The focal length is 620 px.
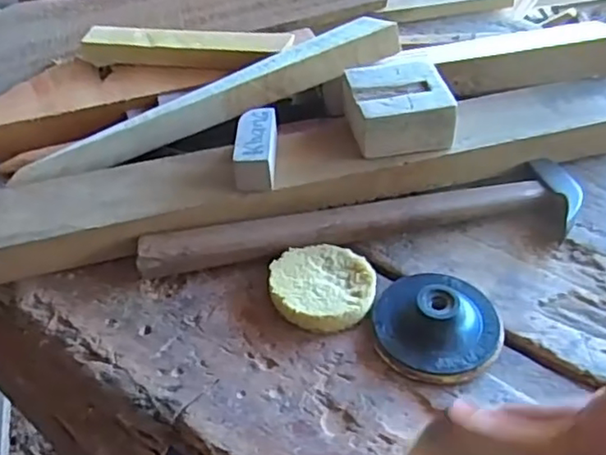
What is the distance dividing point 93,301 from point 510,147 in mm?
367

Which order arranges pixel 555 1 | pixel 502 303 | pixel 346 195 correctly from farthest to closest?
pixel 555 1 → pixel 346 195 → pixel 502 303

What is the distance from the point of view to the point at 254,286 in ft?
1.570

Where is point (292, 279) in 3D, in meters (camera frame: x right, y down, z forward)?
(-0.008, 0.039, 0.462)

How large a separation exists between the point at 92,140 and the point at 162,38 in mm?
160

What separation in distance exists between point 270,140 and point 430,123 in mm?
131

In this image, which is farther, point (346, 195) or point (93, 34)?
point (93, 34)

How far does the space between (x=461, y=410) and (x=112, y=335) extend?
268 millimetres

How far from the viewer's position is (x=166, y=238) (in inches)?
18.78

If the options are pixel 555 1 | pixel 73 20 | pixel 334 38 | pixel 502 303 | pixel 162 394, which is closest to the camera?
pixel 162 394

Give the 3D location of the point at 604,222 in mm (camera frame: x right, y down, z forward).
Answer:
(254, -4, 519)

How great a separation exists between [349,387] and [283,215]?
15.3 centimetres

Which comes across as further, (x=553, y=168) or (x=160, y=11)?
(x=160, y=11)

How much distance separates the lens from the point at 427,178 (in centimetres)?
53.4

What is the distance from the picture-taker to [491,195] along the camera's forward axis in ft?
1.687

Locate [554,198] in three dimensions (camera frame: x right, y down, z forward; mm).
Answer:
(207, -24, 509)

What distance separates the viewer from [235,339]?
0.445 m

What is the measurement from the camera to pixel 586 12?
1625 millimetres

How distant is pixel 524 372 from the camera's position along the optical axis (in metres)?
0.422

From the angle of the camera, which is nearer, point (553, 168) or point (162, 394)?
point (162, 394)

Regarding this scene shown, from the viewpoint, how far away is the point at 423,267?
0.490 metres

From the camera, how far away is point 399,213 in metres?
0.502

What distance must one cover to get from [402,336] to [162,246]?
192mm
